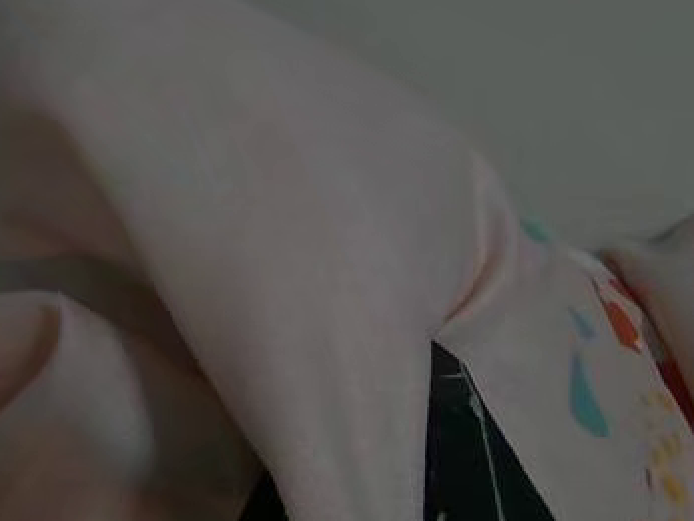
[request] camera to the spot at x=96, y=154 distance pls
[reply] 9.0 centimetres
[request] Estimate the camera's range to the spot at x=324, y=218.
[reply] 8.4 centimetres
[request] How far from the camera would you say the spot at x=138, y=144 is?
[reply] 8.9 centimetres
